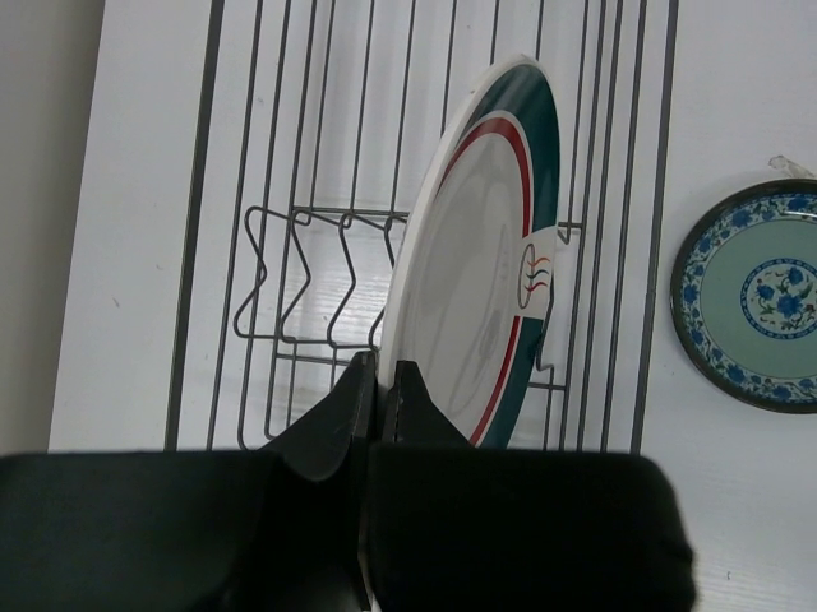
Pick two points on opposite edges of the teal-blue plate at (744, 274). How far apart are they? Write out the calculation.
Physical span ≈ 13.7 cm
Edge pixels: (743, 190), (743, 400)
Span in the image = 400 - 190 = 210 px
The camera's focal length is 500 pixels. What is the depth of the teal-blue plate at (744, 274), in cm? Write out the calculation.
Depth = focal length * physical span / span in the image = 500 * 13.7 / 210 = 32.6 cm
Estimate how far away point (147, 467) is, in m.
0.033
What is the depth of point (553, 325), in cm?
35.5
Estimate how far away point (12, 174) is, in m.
0.385
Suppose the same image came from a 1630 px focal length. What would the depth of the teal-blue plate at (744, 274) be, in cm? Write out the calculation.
Depth = focal length * physical span / span in the image = 1630 * 13.7 / 210 = 106.3 cm
